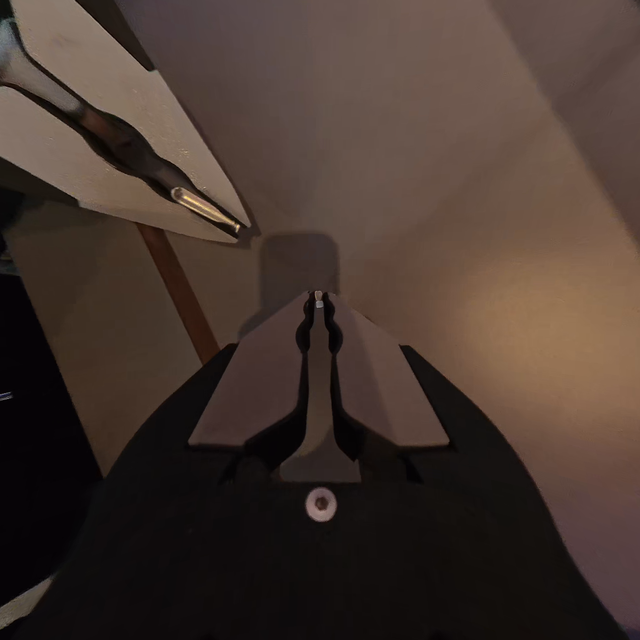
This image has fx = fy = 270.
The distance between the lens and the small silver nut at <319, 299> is 13.2 centimetres.
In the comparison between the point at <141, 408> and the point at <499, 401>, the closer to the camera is the point at <499, 401>.
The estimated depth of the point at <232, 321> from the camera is 18.8 centimetres.
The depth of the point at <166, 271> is 20.4 centimetres.
